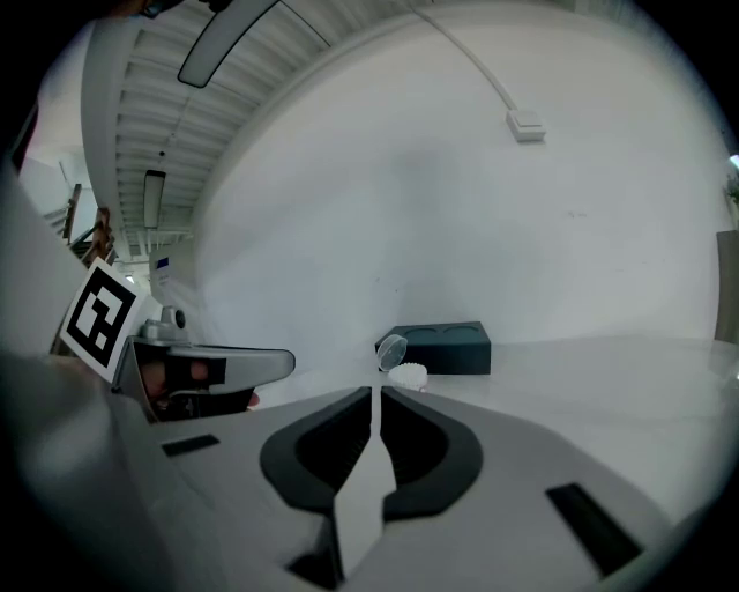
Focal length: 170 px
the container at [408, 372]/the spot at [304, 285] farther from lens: spot at [304, 285]
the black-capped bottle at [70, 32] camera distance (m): not visible
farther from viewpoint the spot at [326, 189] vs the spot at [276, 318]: spot at [276, 318]
